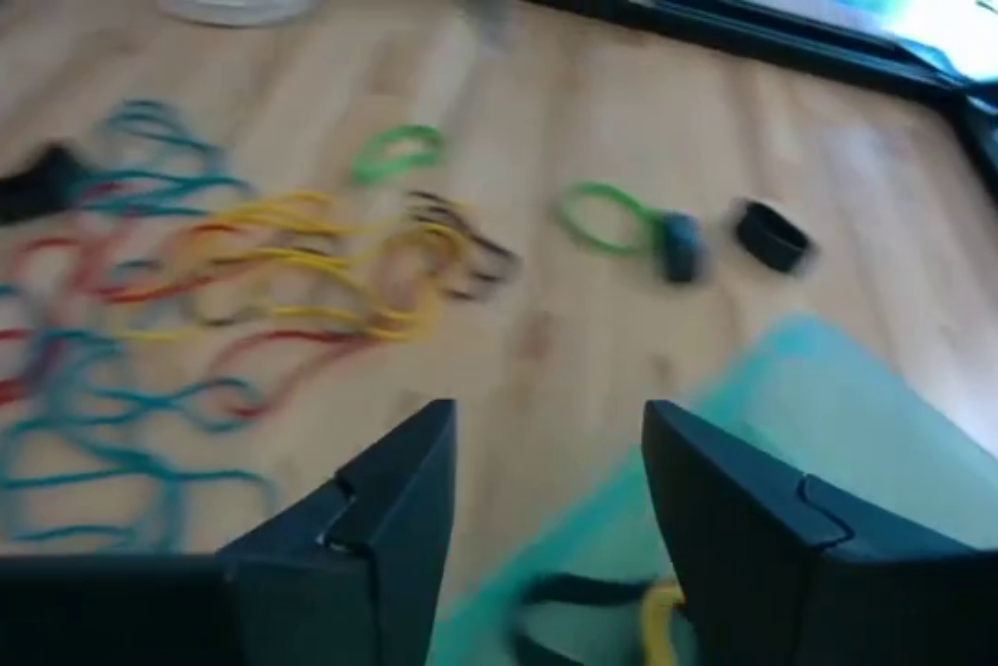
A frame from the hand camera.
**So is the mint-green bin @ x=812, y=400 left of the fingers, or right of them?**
right

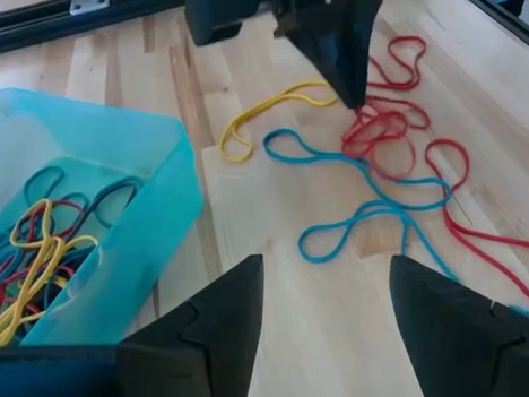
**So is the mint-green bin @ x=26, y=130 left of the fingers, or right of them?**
left

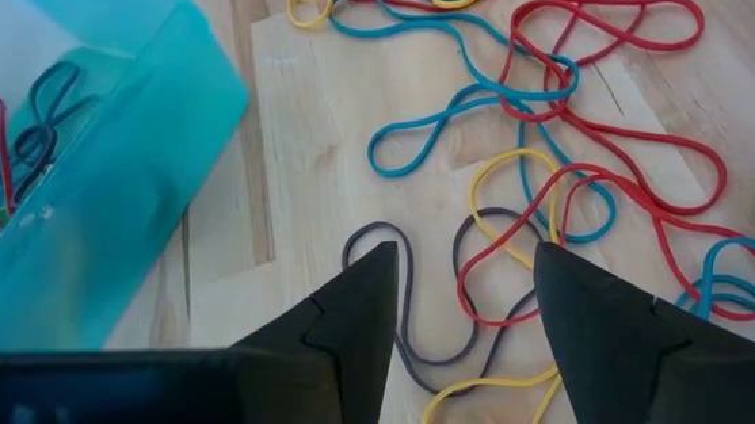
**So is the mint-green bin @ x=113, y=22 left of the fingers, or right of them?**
left

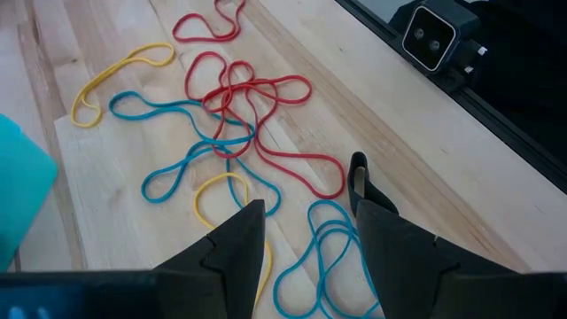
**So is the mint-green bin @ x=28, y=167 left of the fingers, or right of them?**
left

